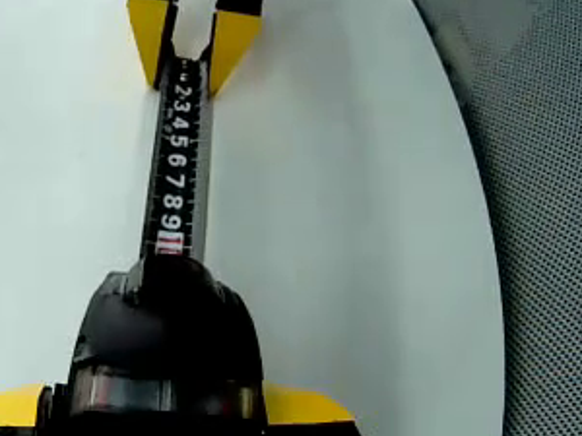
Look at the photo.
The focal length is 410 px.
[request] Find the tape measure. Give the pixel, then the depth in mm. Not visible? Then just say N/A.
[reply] (161, 398), 70 millimetres
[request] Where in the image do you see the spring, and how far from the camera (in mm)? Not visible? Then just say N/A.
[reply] N/A
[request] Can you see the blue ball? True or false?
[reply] false
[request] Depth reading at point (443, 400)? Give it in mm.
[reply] 187 millimetres
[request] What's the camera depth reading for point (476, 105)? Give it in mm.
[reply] 304 millimetres
